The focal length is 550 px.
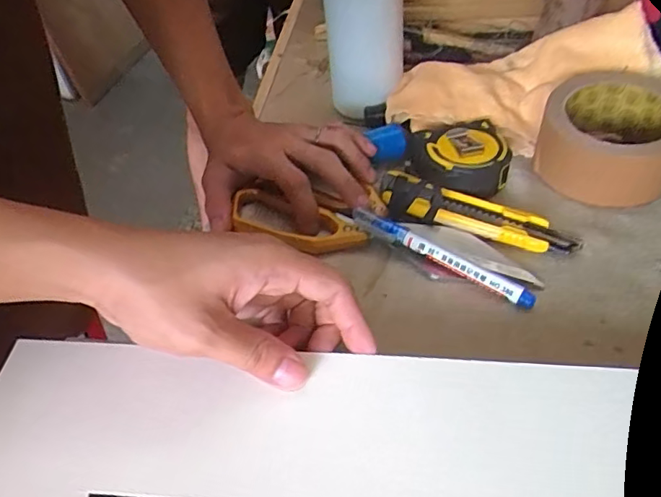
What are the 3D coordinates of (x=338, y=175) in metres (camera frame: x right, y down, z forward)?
(0.006, -0.053, 0.403)

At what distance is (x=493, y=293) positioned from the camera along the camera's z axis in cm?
34.7

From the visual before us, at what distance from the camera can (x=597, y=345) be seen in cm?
31.7

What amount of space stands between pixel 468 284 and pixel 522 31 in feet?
1.392

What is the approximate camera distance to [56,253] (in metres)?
0.252

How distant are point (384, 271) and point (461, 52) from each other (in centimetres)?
34.1

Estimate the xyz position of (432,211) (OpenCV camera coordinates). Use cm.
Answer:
(7.4, -2.7, 39.4)

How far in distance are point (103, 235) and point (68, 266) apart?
0.021m

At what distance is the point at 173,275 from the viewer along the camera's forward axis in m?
0.251

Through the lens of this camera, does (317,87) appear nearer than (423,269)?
No

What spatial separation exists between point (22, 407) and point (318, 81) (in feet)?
1.389

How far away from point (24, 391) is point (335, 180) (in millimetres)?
239

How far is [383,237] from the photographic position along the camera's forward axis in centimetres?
38.2

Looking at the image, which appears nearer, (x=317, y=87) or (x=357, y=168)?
(x=357, y=168)

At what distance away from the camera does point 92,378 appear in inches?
11.86

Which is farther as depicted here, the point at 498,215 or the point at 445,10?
the point at 445,10

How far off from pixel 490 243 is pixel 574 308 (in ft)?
0.233

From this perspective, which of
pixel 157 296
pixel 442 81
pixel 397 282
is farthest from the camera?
pixel 442 81

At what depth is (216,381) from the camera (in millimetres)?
288

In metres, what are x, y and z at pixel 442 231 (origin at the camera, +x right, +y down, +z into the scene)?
(0.081, -0.012, 0.395)

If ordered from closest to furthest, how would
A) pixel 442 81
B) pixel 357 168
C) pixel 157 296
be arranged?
pixel 157 296, pixel 357 168, pixel 442 81

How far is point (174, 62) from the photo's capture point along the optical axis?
0.436 m

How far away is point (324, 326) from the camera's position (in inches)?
11.93
